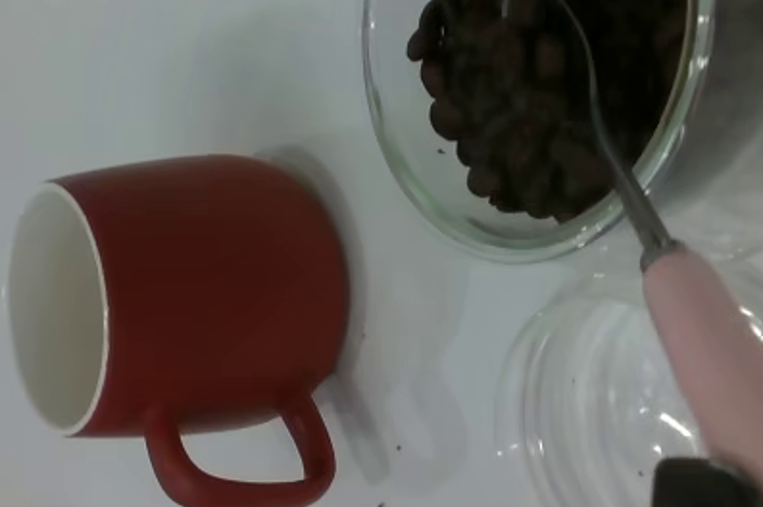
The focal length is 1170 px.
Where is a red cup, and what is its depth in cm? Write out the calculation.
Pixel: (179, 285)
Opposite edges: (178, 160), (178, 502)
Span in pixels = 502 − 160 = 342 px
True span ≈ 10.7 cm
Depth = focal length × true span ÷ span in pixels = 1170 × 10.7 ÷ 342 = 36.6 cm
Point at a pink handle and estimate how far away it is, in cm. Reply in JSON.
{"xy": [756, 425], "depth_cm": 12.3}
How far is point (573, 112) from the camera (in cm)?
22.3
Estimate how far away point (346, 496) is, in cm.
39.7
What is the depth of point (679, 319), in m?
0.14
